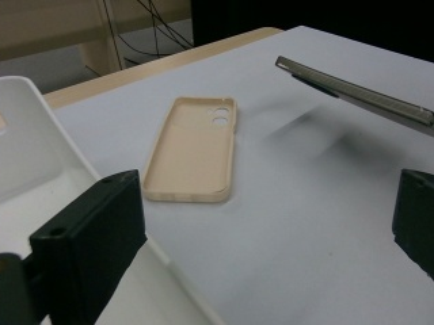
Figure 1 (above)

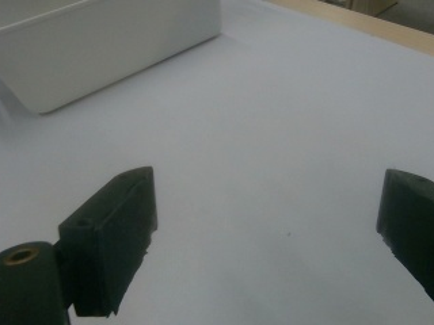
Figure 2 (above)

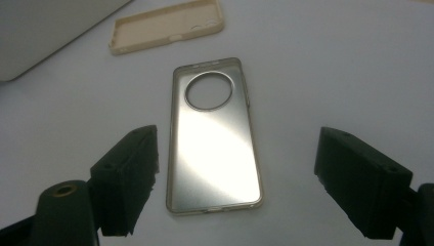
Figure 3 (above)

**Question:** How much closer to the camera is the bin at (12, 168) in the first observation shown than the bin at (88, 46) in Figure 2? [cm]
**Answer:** 4.6 cm

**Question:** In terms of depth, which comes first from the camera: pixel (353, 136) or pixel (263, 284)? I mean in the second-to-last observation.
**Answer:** Pixel (263, 284)

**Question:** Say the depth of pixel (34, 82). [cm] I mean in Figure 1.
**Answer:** About 197.1 cm

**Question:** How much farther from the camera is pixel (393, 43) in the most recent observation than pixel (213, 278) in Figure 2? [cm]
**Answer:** 3.8 cm

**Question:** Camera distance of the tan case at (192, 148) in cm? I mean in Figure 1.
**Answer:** About 32.2 cm

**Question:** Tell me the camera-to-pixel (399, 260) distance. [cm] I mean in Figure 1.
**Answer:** About 21.1 cm

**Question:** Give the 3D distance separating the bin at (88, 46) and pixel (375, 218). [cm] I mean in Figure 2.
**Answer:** About 31.5 cm

